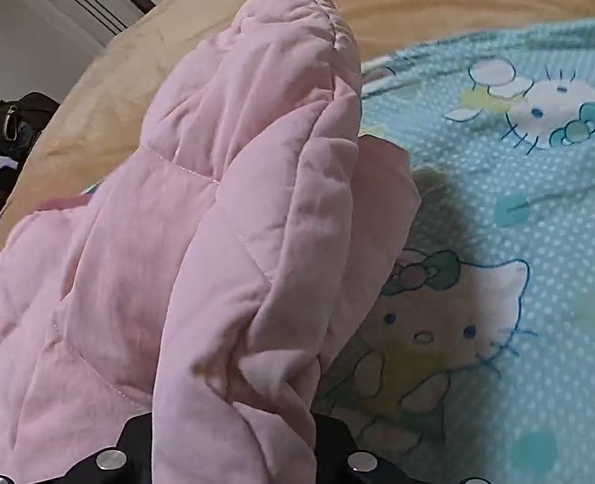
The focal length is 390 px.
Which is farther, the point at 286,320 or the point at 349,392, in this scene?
the point at 349,392

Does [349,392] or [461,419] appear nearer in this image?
[461,419]

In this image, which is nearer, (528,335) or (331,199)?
(331,199)

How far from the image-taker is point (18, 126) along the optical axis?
1.754 m

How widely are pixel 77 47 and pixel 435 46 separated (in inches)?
134.73

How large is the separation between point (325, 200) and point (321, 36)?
7.3 cm

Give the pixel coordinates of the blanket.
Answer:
[589,284]

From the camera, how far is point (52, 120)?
110.7cm

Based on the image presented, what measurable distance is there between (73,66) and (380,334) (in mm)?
3336

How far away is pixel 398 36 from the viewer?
33.2 cm

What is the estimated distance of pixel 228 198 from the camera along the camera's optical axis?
100 millimetres

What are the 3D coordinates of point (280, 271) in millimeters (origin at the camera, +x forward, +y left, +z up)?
(83, 4, -6)

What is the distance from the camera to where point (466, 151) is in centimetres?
22.8

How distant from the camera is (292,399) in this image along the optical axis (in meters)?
0.078

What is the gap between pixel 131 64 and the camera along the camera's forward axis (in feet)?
2.905

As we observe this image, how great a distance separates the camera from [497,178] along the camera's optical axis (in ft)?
0.683

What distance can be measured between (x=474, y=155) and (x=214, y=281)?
7.86 inches

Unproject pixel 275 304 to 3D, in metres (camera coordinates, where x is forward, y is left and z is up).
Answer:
(0.081, 0.005, -0.013)
